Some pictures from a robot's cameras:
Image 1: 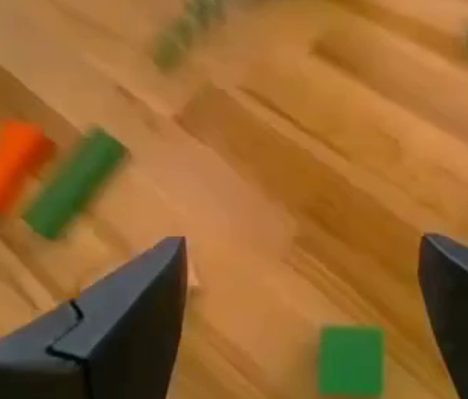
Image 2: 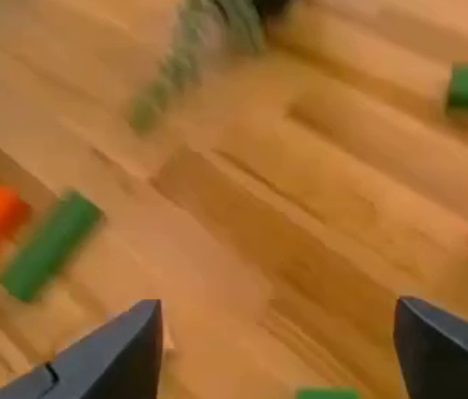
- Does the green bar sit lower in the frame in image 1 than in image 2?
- No.
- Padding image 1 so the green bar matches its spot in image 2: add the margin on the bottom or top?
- Top.
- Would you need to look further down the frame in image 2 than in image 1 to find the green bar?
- Yes.
